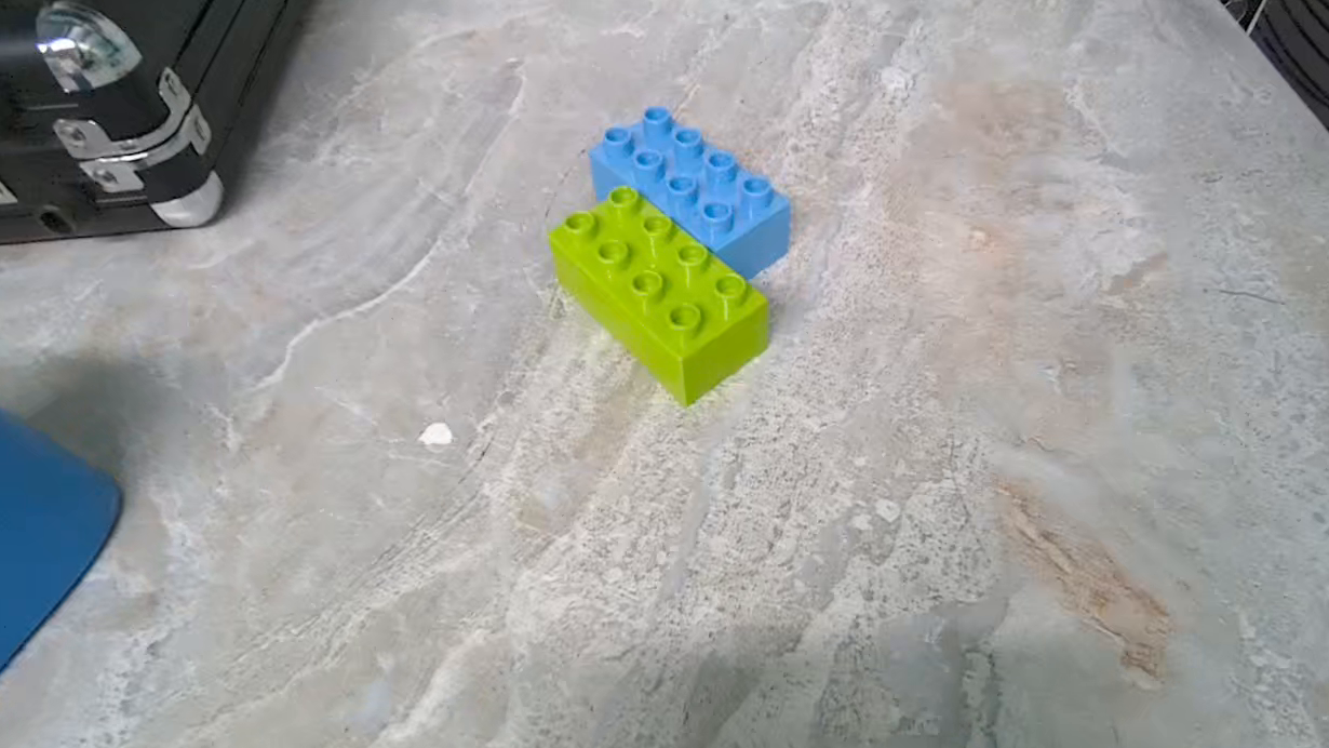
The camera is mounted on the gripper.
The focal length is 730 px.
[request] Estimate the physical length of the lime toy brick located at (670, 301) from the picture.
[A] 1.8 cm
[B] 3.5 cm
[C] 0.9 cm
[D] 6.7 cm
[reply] D
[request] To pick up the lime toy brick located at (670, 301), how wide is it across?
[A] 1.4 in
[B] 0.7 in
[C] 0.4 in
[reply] A
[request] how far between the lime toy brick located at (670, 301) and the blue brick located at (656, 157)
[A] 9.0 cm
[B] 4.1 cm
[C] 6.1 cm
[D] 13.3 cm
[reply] C
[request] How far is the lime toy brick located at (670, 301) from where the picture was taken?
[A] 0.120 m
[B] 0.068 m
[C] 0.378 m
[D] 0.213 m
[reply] D
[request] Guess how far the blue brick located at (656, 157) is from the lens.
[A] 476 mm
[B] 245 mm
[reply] B
